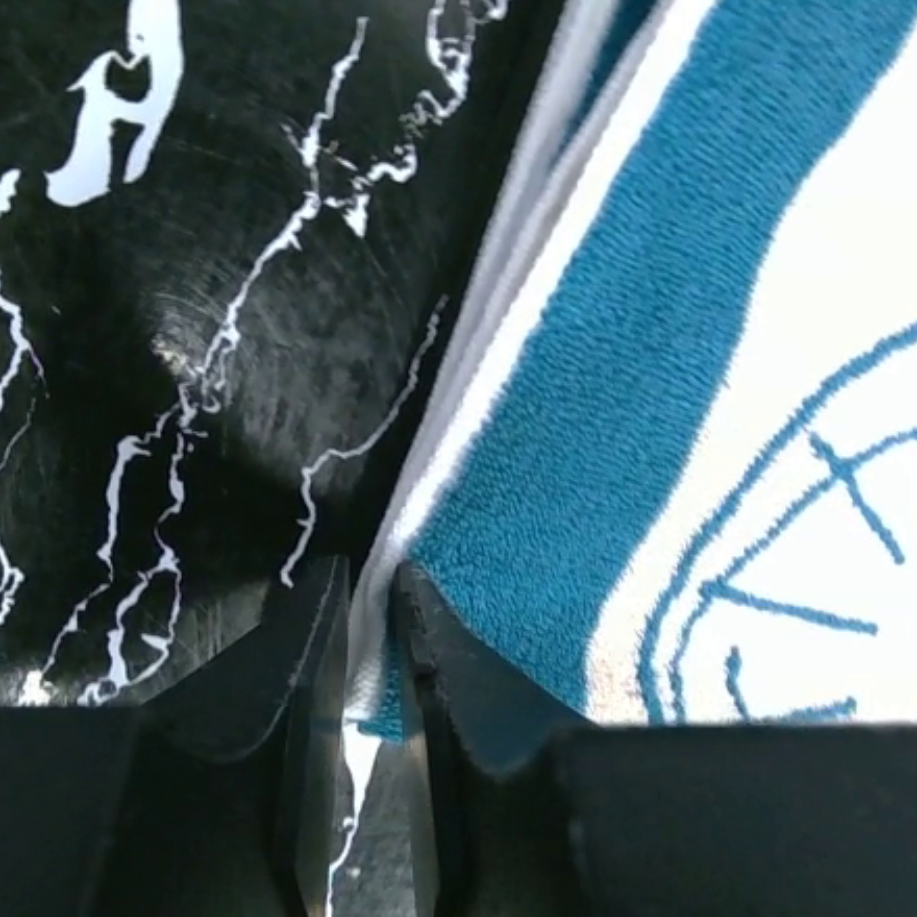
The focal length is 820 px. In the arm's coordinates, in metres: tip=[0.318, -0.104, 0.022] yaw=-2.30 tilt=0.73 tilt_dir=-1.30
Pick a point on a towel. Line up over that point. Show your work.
Towel: at (722, 478)
Spot straight below the gripper: (357, 575)
Error right in the image ~ 0.080 m
Error up in the image ~ 0.014 m
Image right, in the arm's axes = (cos(yaw), sin(yaw)) = (cos(-2.30), sin(-2.30)) = (-0.666, -0.746)
Image up, in the arm's axes = (-sin(yaw), cos(yaw)) = (0.746, -0.666)
Move = error right * image right + error up * image up = 0.080 * (-0.666, -0.746) + 0.014 * (0.746, -0.666) = (-0.043, -0.069) m
Goal = tip + move = (0.318, -0.104) + (-0.043, -0.069) = (0.275, -0.173) m
Length of the move = sqrt((-0.043)**2 + (-0.069)**2) = 0.081 m
Lined up before the move (within 0.02 m)? 0.081 >= 0.02, so no
